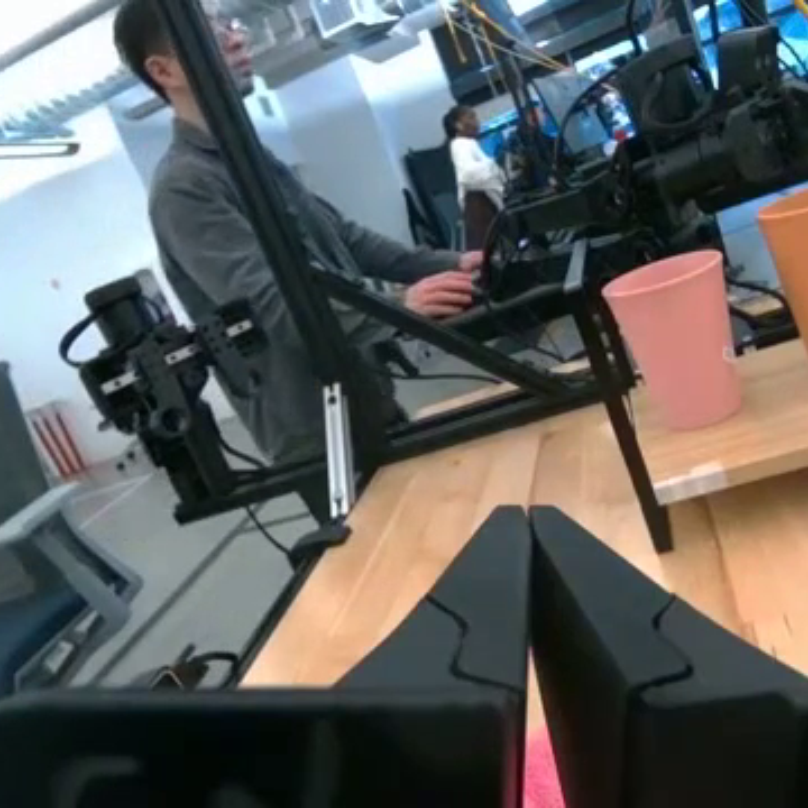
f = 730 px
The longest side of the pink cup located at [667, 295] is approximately 12.5cm.
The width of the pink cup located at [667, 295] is 6.6cm.
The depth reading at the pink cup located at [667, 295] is 46.6cm.
